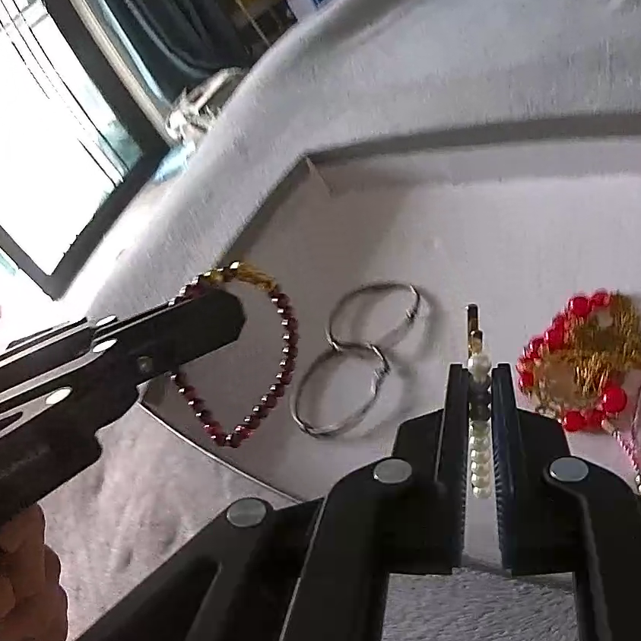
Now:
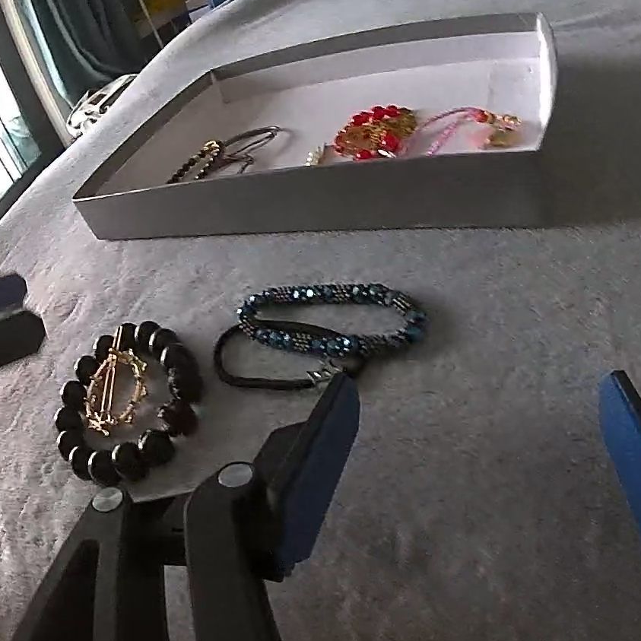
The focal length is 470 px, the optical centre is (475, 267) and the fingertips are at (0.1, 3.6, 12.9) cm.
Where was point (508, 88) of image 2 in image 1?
out of view
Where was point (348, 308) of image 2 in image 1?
out of view
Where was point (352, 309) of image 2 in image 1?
out of view
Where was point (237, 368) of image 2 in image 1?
out of view
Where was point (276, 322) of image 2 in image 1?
out of view
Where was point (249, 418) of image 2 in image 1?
out of view
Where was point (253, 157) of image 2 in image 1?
[389, 360]
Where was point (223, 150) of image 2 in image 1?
[340, 328]
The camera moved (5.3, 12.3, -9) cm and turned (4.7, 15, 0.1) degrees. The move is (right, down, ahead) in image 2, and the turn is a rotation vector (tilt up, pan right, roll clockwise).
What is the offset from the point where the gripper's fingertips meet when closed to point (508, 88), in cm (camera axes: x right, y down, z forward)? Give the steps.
Same point in image 1: out of view, so can't triangulate
Estimated depth ≈ 28.0 cm
Right of the camera ≈ 2.1 cm
Down from the camera ≈ -11.3 cm
Offset = (right, down, depth) - fingertips = (2.1, -11.3, 28.0) - (0.1, 3.6, 12.9) = (2.0, -14.9, 15.1) cm
Between the fingers? no
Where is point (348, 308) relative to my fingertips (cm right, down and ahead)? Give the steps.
Same point in image 1: out of view, so can't triangulate
Estimated depth ≈ 17.3 cm
Right of the camera = (x - centre x) * depth / focal length = (348 - 475) * 17.3 / 470 = -4.7 cm
Down from the camera = (y - centre y) * depth / focal length = (308 - 267) * 17.3 / 470 = 1.5 cm
Offset = (right, down, depth) - fingertips = (-4.7, 1.5, 17.3) - (0.1, 3.6, 12.9) = (-4.8, -2.1, 4.4) cm
Between the fingers? no
